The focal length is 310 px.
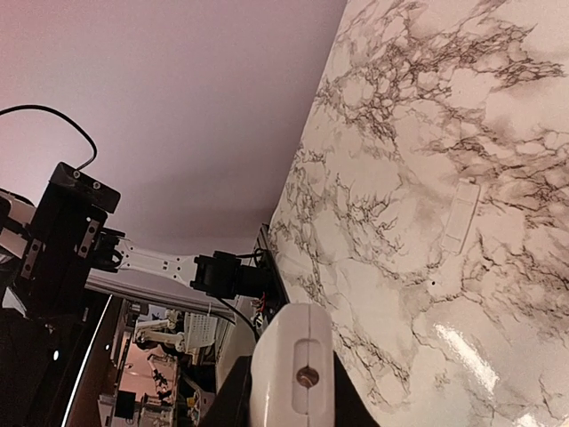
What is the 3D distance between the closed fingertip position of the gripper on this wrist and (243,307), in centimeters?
73.7

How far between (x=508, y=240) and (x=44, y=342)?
526.8 cm

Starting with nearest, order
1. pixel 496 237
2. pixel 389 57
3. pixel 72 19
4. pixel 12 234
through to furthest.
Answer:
pixel 496 237 → pixel 12 234 → pixel 389 57 → pixel 72 19

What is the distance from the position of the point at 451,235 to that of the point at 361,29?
0.43 metres

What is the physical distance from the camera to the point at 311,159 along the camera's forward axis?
1.869 feet

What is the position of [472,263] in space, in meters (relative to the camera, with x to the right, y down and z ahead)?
(0.142, 0.038, 0.191)

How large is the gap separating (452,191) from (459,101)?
0.279 feet

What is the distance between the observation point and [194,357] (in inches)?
53.27

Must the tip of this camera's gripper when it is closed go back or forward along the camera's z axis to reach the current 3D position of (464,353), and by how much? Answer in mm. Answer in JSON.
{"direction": "forward", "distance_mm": 79}

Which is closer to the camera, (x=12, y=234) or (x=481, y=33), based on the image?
(x=481, y=33)

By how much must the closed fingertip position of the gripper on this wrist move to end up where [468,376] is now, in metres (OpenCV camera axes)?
(0.130, 0.063, 0.067)

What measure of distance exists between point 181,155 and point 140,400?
333.0 cm

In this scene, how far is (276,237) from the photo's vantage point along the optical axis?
0.67m

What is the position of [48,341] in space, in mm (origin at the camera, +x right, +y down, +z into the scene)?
(-3491, 1976, 3473)

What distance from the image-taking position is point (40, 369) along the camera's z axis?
324.1 cm

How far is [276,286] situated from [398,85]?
39.9 centimetres

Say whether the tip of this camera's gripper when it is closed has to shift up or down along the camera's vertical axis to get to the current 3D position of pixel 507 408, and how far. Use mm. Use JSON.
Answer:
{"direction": "down", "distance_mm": 70}

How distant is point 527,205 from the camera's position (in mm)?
154

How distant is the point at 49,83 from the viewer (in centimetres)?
56.6

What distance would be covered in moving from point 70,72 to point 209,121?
380 millimetres

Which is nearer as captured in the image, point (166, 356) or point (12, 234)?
point (12, 234)

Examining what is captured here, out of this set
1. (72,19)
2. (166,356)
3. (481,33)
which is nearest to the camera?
(481,33)

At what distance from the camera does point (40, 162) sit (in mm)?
628

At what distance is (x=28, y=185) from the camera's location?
63.9 centimetres

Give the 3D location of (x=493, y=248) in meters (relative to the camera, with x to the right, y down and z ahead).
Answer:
(0.150, 0.026, 0.175)

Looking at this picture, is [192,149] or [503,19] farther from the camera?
[192,149]

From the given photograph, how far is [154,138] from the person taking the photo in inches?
26.37
